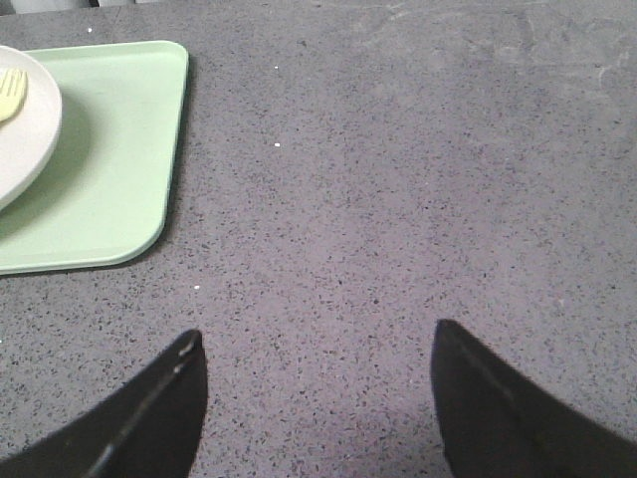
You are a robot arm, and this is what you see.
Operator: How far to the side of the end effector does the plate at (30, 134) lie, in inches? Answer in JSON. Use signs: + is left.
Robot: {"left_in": 9.7}
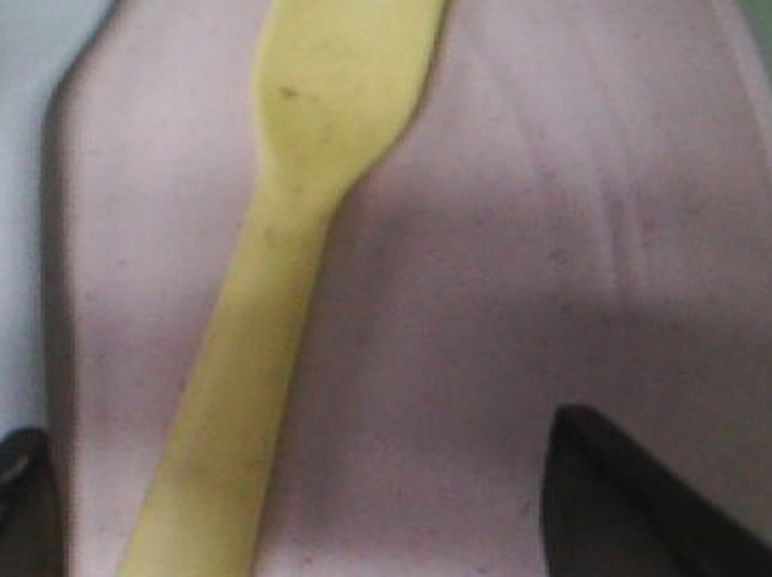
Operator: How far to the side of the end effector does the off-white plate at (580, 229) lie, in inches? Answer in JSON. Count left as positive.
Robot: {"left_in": -1.5}
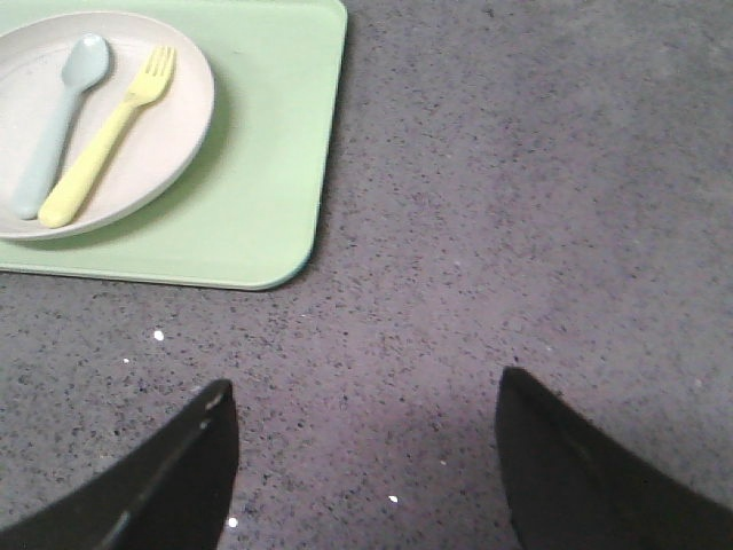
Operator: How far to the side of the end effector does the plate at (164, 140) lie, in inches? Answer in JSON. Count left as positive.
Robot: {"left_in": 5.6}
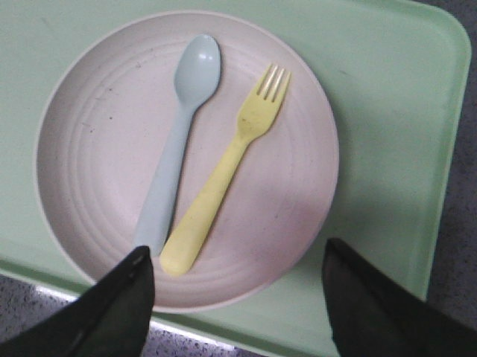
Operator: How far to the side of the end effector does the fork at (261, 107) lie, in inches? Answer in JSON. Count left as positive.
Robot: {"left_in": -0.5}
